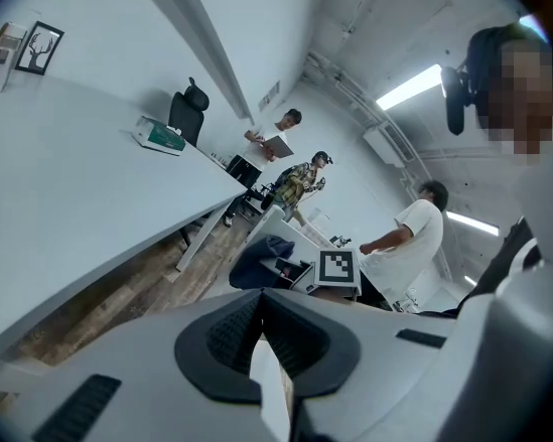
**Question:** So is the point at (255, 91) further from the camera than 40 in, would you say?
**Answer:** Yes

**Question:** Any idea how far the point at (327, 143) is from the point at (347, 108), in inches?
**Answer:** 35.2 in

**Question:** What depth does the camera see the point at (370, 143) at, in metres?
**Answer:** 2.726 m

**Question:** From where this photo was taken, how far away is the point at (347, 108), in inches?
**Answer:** 102.8 in

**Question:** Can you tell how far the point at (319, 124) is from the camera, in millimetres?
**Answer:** 2780 mm

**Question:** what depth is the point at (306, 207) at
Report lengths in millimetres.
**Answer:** 3231 mm

